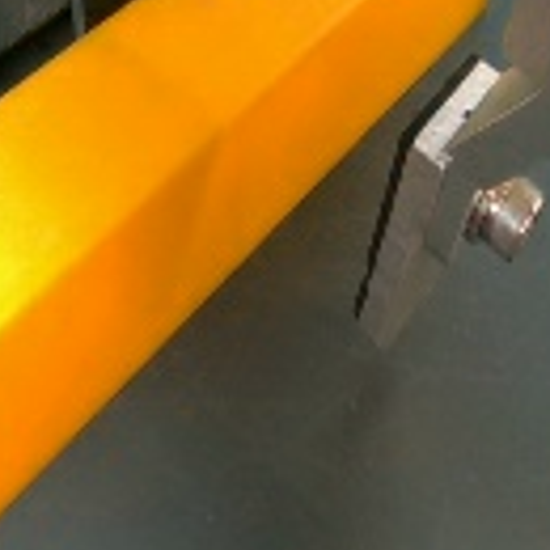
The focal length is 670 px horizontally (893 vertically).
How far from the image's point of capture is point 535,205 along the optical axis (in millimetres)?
109

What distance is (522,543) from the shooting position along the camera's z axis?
0.431ft

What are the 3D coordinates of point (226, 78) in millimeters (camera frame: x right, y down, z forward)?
(-10, -30, 135)

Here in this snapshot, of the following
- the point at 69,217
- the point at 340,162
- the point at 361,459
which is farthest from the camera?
the point at 340,162

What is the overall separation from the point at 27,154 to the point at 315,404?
70mm

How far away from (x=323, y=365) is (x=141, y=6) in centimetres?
7.2

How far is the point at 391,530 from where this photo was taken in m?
0.13

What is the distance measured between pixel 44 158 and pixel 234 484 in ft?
0.20

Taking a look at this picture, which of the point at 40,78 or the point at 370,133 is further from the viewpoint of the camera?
the point at 370,133

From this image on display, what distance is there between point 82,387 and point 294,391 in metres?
0.04

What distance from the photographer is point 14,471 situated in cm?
12.2

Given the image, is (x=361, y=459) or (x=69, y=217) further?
(x=361, y=459)

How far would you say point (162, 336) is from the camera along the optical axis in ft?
0.47

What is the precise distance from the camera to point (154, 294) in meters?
0.13

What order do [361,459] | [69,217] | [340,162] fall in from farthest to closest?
1. [340,162]
2. [361,459]
3. [69,217]

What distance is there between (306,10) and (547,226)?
7.3cm

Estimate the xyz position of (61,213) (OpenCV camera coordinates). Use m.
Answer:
(-0.038, -0.008, 0.115)

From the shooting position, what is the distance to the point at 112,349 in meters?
0.13

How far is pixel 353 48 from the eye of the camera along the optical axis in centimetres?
15.5

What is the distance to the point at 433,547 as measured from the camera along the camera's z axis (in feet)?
0.42

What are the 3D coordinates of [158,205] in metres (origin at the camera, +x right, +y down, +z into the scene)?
(-0.022, -0.010, 0.122)

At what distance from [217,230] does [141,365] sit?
0.090 ft

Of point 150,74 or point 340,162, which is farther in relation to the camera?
point 340,162
